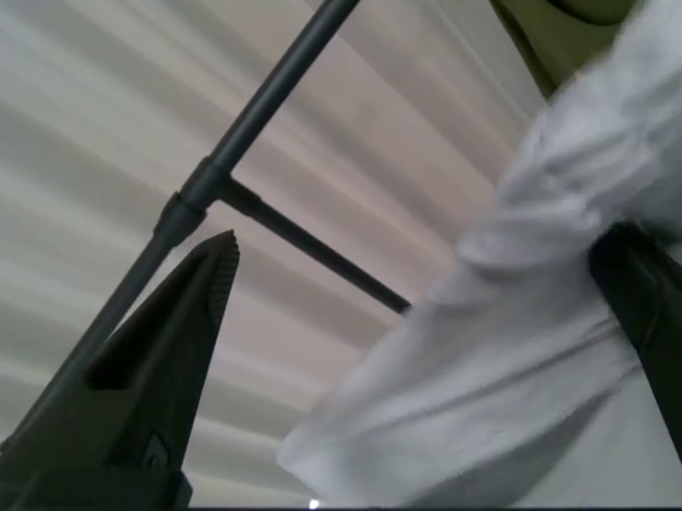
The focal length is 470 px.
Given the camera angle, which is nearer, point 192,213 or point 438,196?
point 192,213

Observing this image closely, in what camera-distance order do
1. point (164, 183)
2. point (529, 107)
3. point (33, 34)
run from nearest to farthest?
point (33, 34) < point (164, 183) < point (529, 107)

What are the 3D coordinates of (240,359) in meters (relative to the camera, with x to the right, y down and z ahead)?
(-0.273, 0.291, 1.302)

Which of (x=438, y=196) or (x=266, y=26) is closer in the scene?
(x=266, y=26)

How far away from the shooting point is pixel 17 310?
101.6cm

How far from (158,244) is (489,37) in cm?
101.8

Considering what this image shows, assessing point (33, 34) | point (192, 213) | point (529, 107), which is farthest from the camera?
point (529, 107)

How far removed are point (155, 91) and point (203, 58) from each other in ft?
0.37

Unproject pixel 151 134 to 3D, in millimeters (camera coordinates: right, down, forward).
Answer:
(-378, -244, 956)

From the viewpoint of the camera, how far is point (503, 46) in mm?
1135

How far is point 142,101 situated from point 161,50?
0.339 ft

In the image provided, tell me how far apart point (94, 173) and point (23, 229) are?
0.574 ft

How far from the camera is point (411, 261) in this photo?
135.9cm

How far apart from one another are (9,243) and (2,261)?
0.04 m

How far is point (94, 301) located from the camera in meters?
1.06

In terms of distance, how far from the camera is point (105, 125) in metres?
0.92

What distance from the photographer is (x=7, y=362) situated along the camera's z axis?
1.05 m

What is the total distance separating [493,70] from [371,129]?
0.36 metres

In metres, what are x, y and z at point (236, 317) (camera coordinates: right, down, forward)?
(-0.267, 0.162, 1.224)

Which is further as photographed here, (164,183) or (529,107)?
(529,107)

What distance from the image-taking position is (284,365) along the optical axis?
4.455 feet

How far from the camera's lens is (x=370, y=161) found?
1.17 meters

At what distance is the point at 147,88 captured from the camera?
91.7 centimetres
